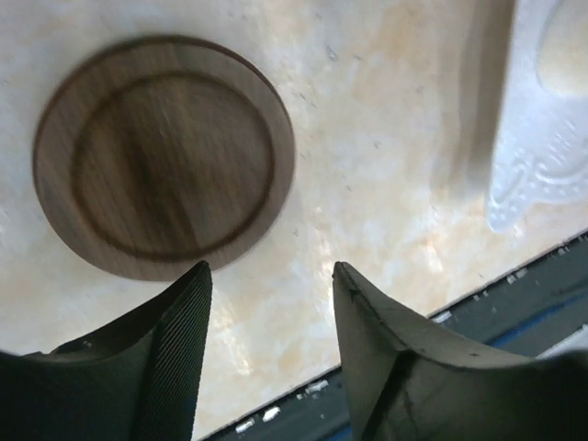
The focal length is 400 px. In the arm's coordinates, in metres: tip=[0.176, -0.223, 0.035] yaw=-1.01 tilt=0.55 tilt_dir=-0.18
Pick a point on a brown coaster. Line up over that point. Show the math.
Brown coaster: at (163, 160)
Going straight down, the gripper lands at: (251, 243)
Gap right in the image ≈ -0.032 m
Gap up in the image ≈ 0.040 m
Image right, in the arm's axes = (cos(yaw), sin(yaw)) = (cos(-1.01), sin(-1.01)) = (0.532, -0.847)
Image up, in the arm's axes = (-sin(yaw), cos(yaw)) = (0.847, 0.532)
Move = gap right × image right + gap up × image up = -0.032 × (0.532, -0.847) + 0.040 × (0.847, 0.532) = (0.017, 0.048) m
Target = tip + move = (0.176, -0.223) + (0.017, 0.048) = (0.193, -0.175) m
Length of the move = √(0.017² + 0.048²) = 0.051 m
Lined up before moving (within 0.02 m)? 0.051 ≥ 0.02, so no
